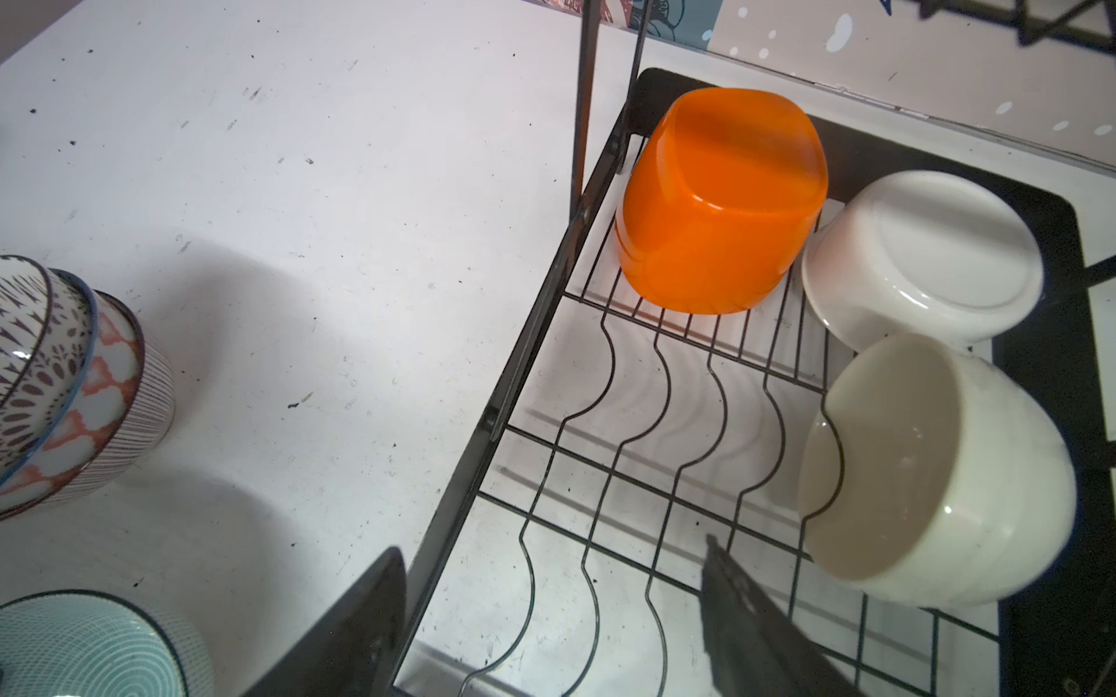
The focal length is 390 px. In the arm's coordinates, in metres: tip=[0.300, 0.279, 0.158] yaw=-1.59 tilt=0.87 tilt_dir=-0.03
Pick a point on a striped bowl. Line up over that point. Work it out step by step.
Striped bowl: pixel (149, 410)
Going straight down, the gripper lands at: (546, 540)
Offset right in the picture ≈ -0.213 m
Offset up in the picture ≈ 0.061 m
Picture right, in the arm's axes = (cos(yaw), sin(yaw)) = (cos(-1.59), sin(-1.59)) = (-0.019, -1.000)
Picture up, in the arm's axes = (-sin(yaw), cos(yaw)) = (1.000, -0.019)
Move = offset right × picture right + offset up × picture up = -0.213 × (-0.019, -1.000) + 0.061 × (1.000, -0.019) = (0.065, 0.212) m
Goal = tip + move = (0.300, 0.279) + (0.065, 0.212) = (0.365, 0.491) m
Length of the move = √(0.065² + 0.212²) = 0.222 m
Lined up to begin with (within 0.02 m)? 0.222 ≥ 0.02, so no
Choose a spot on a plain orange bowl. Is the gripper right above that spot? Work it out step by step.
Plain orange bowl: pixel (718, 199)
Going straight down, the gripper lands at: (546, 540)
Offset right in the picture ≈ 0.083 m
Offset up in the picture ≈ 0.148 m
Picture right, in the arm's axes = (cos(yaw), sin(yaw)) = (cos(-1.59), sin(-1.59)) = (-0.019, -1.000)
Picture up, in the arm's axes = (-sin(yaw), cos(yaw)) = (1.000, -0.019)
Move = offset right × picture right + offset up × picture up = 0.083 × (-0.019, -1.000) + 0.148 × (1.000, -0.019) = (0.146, -0.086) m
Goal = tip + move = (0.300, 0.279) + (0.146, -0.086) = (0.446, 0.193) m
Length of the move = √(0.146² + (-0.086)²) = 0.169 m
Lined up (within 0.02 m)? 0.169 ≥ 0.02, so no
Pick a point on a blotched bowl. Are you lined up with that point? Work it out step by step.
Blotched bowl: pixel (105, 387)
Going straight down, the gripper lands at: (546, 540)
Offset right in the picture ≈ -0.209 m
Offset up in the picture ≈ 0.065 m
Picture right, in the arm's axes = (cos(yaw), sin(yaw)) = (cos(-1.59), sin(-1.59)) = (-0.019, -1.000)
Picture up, in the arm's axes = (-sin(yaw), cos(yaw)) = (1.000, -0.019)
Move = offset right × picture right + offset up × picture up = -0.209 × (-0.019, -1.000) + 0.065 × (1.000, -0.019) = (0.069, 0.208) m
Goal = tip + move = (0.300, 0.279) + (0.069, 0.208) = (0.369, 0.487) m
Length of the move = √(0.069² + 0.208²) = 0.219 m
Lined up (within 0.02 m)? 0.219 ≥ 0.02, so no
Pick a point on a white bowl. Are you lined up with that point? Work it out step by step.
White bowl: pixel (925, 253)
Going straight down, the gripper lands at: (546, 540)
Offset right in the picture ≈ 0.205 m
Offset up in the picture ≈ 0.136 m
Picture right, in the arm's axes = (cos(yaw), sin(yaw)) = (cos(-1.59), sin(-1.59)) = (-0.019, -1.000)
Picture up, in the arm's axes = (-sin(yaw), cos(yaw)) = (1.000, -0.019)
Move = offset right × picture right + offset up × picture up = 0.205 × (-0.019, -1.000) + 0.136 × (1.000, -0.019) = (0.132, -0.208) m
Goal = tip + move = (0.300, 0.279) + (0.132, -0.208) = (0.432, 0.071) m
Length of the move = √(0.132² + (-0.208)²) = 0.246 m
Lined up (within 0.02 m)? 0.246 ≥ 0.02, so no
